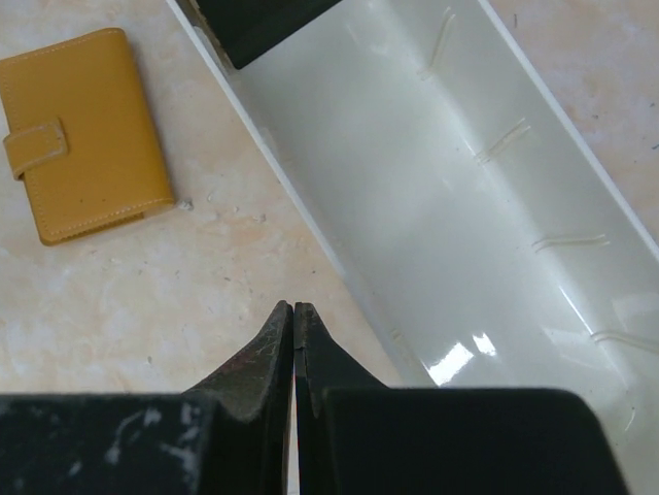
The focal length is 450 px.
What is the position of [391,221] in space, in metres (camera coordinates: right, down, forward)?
(0.033, -0.014, 0.243)

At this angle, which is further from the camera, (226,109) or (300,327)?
(226,109)

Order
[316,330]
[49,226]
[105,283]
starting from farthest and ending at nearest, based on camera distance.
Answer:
[105,283], [49,226], [316,330]

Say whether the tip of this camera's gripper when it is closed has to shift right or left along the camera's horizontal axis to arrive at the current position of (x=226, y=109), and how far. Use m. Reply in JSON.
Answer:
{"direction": "left", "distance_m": 0.048}

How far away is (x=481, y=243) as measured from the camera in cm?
24.1

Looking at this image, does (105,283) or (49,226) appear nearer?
(49,226)

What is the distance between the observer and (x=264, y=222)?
246 mm

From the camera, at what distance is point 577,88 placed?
0.242 meters

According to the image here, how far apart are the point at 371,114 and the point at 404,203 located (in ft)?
0.171

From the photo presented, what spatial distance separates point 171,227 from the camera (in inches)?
9.78

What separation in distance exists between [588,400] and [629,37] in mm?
192

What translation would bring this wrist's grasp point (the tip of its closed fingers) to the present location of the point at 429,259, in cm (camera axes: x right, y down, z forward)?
(6.5, -1.5, 9.3)

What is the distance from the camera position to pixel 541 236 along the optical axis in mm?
236

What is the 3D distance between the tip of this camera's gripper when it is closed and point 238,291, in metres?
0.105

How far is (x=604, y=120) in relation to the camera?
0.241m

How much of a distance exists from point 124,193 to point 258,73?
100 mm

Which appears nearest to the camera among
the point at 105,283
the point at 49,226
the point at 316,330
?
the point at 316,330

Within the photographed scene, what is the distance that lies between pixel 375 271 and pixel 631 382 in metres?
0.142

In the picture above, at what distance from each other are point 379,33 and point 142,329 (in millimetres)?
212

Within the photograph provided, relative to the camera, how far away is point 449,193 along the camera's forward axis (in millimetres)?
243

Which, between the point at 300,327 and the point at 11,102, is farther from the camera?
the point at 11,102

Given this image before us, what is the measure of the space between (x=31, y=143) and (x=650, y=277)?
29.6cm

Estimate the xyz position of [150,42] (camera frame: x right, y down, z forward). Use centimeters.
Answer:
(-10.4, -11.9, 25.3)

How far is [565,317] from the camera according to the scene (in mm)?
238

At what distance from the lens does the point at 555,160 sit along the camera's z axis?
0.185 meters

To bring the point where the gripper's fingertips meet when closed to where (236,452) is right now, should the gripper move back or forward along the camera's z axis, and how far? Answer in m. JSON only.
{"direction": "back", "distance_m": 0.103}

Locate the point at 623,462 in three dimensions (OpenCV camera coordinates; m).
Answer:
(0.150, 0.110, 0.232)
